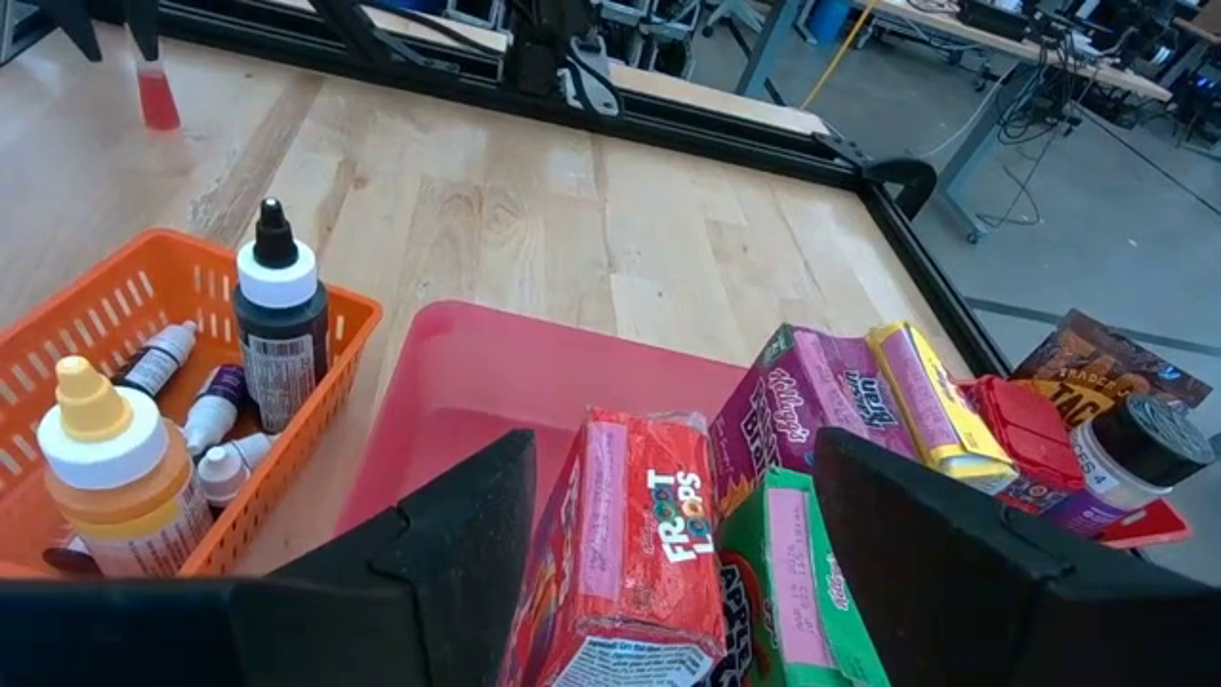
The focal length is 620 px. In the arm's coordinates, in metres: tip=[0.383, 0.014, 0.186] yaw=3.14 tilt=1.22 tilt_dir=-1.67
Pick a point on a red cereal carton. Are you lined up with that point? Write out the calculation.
Red cereal carton: at (640, 544)
Where the gripper would land, going straight down: (587, 619)
Offset right in the image: about 0.013 m
Offset up in the image: about 0.020 m
Image right, in the arm's axes = (cos(yaw), sin(yaw)) = (cos(3.14), sin(3.14)) = (-1.000, 0.002)
Image up, in the arm's axes = (-sin(yaw), cos(yaw)) = (-0.002, -1.000)
Move = offset right * image right + offset up * image up = 0.013 * (-1.000, 0.002) + 0.020 * (-0.002, -1.000) = (-0.013, -0.020) m
New position = tip + move = (0.383, 0.014) + (-0.013, -0.020) = (0.370, -0.006) m
Distance to move = sqrt((-0.013)^2 + (-0.020)^2) = 0.024 m
Lined up (within 0.02 m)? 0.024 >= 0.02, so no
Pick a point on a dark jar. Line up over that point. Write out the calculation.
Dark jar: at (1145, 449)
Where the gripper would land, going straight down: (587, 619)
Offset right in the image: about 0.278 m
Offset up in the image: about 0.121 m
Image right, in the arm's axes = (cos(yaw), sin(yaw)) = (cos(3.14), sin(3.14)) = (-1.000, 0.002)
Image up, in the arm's axes = (-sin(yaw), cos(yaw)) = (-0.002, -1.000)
Move = offset right * image right + offset up * image up = 0.278 * (-1.000, 0.002) + 0.121 * (-0.002, -1.000) = (-0.278, -0.120) m
New position = tip + move = (0.383, 0.014) + (-0.278, -0.120) = (0.105, -0.106) m
Distance to move = sqrt((-0.278)^2 + (-0.120)^2) = 0.303 m
Lined up already (within 0.02 m)? 0.303 >= 0.02, so no
